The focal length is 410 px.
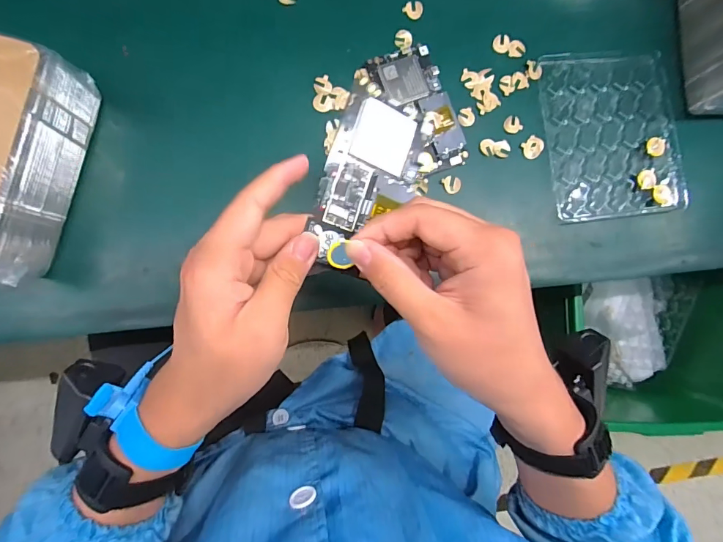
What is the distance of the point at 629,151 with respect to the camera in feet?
1.40

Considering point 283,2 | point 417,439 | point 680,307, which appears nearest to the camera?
point 283,2

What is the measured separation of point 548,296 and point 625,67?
0.31 metres

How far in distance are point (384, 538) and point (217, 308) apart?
0.622ft

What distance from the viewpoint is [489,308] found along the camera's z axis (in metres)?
0.21

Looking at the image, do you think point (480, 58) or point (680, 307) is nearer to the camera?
point (480, 58)

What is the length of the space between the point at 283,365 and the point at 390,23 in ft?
2.88

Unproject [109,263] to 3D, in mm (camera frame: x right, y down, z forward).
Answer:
(-242, -7, 391)

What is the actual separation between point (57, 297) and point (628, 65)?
0.60 m

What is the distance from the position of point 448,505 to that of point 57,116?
16.88 inches

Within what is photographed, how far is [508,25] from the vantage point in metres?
0.42

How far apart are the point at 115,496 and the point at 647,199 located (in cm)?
52.4

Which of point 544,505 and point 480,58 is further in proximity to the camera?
point 480,58

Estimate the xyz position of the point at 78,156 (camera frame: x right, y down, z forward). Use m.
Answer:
(-0.245, -0.099, 0.352)

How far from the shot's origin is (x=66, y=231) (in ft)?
1.17

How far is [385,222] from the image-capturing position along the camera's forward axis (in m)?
0.23

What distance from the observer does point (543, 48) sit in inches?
16.64

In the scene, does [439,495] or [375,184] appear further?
[439,495]

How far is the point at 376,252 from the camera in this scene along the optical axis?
0.23 m

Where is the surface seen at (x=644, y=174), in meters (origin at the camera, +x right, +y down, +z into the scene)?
(0.293, -0.099, 0.419)

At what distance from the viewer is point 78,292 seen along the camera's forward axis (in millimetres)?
365

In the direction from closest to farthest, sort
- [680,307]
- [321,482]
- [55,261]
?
[321,482], [55,261], [680,307]

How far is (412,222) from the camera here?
0.23m
